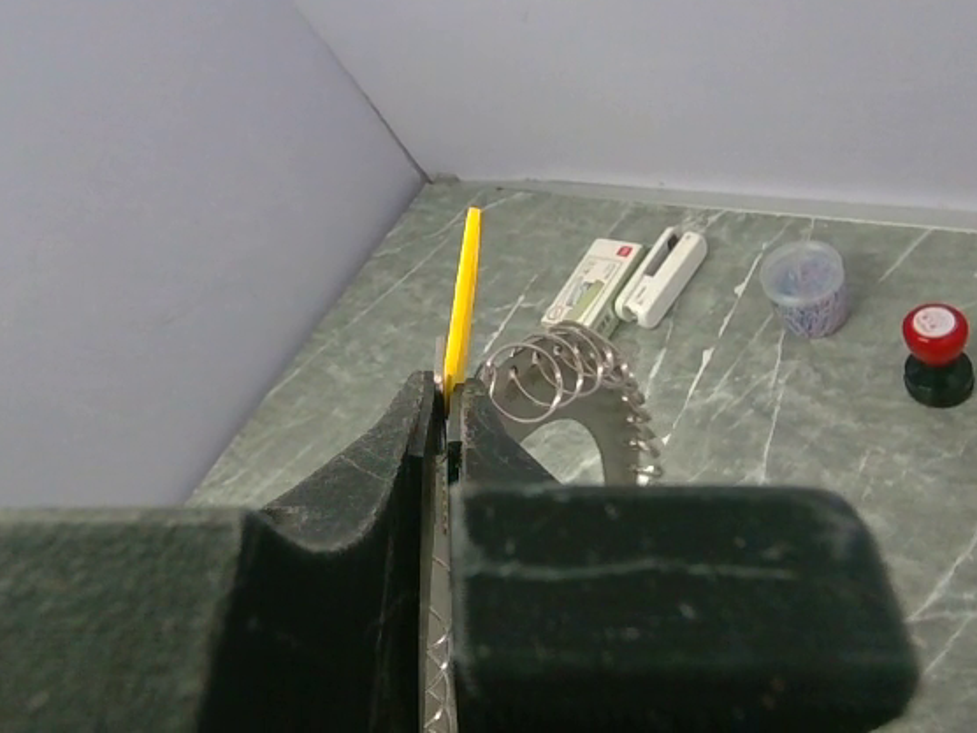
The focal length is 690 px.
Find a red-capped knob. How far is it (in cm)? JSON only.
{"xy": [933, 329], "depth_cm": 43.3}
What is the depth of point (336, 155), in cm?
91.5
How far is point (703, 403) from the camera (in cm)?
56.6
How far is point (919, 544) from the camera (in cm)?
43.2
